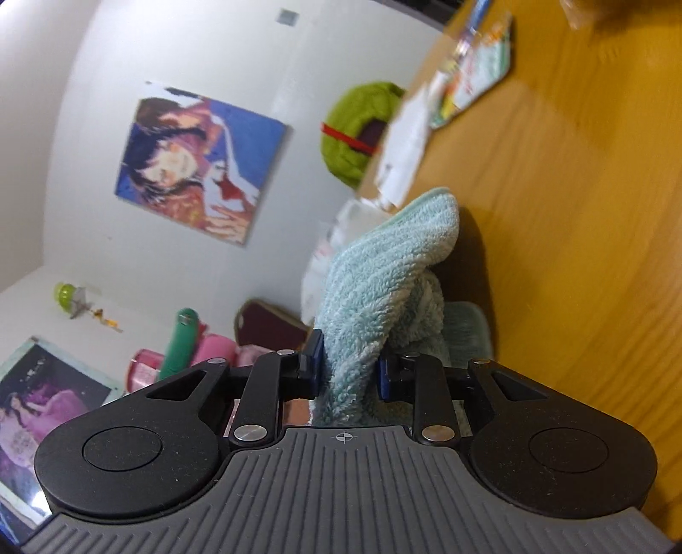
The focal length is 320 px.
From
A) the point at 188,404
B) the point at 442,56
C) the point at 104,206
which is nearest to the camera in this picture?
the point at 188,404

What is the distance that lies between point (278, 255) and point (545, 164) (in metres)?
1.68

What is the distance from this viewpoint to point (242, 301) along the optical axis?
183.5cm

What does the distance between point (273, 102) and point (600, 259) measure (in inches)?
65.15

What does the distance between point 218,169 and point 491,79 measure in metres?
1.59

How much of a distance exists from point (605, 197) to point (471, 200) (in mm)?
119

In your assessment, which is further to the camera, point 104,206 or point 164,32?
point 104,206

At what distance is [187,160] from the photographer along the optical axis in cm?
150.2

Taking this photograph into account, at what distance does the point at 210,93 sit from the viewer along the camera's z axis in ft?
4.54

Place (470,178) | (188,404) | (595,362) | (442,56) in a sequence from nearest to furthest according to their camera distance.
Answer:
(188,404) < (595,362) < (470,178) < (442,56)

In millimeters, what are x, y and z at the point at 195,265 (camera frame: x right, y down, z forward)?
(-907, -27, 1732)

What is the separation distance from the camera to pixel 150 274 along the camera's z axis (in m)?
1.73

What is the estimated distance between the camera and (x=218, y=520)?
3.6 cm

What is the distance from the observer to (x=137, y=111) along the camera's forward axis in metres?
1.36

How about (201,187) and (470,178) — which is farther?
(201,187)

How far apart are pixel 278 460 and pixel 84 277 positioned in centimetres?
252.0

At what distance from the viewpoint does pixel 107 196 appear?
1.53 m

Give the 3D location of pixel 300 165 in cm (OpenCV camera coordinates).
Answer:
(-24.5, -53.3, 156.5)

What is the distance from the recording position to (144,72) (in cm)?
127.9

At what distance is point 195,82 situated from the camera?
1348 mm

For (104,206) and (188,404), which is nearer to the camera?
(188,404)

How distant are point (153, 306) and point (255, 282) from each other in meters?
0.77

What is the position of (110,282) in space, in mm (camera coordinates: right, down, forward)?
(-1637, 89, 1738)
